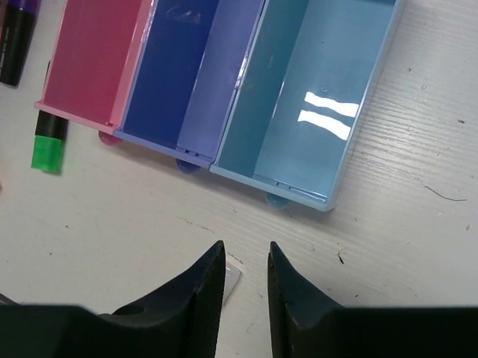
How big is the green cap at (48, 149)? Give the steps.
True size: about 3.2 cm
Endpoints: (45, 171), (50, 138)
Apparent size = sqrt((50 - 45)^2 + (171 - 138)^2) = 33 px
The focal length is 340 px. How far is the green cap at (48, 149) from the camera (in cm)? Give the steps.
Depth = focal length * true size / apparent size = 340 * 3.2 / 33 = 33.0 cm
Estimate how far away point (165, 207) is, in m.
0.297
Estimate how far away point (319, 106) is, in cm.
25.4
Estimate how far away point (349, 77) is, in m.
0.247
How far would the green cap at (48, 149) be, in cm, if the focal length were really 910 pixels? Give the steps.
Depth = focal length * true size / apparent size = 910 * 3.2 / 33 = 88.2 cm
